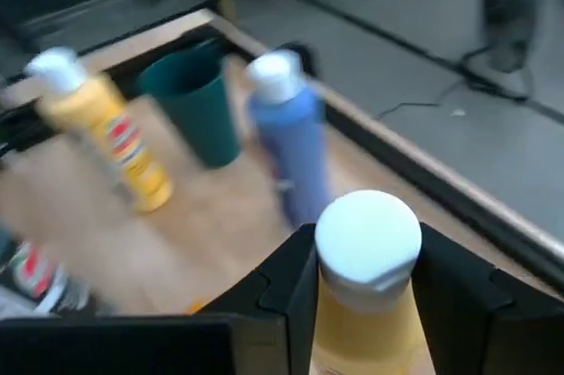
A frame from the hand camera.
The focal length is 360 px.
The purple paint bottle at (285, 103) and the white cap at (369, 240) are 16.3 centimetres apart.
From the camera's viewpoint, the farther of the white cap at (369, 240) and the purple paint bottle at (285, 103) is the purple paint bottle.
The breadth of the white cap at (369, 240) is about 2.6 centimetres.
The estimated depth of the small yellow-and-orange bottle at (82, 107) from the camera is 27.4 centimetres.
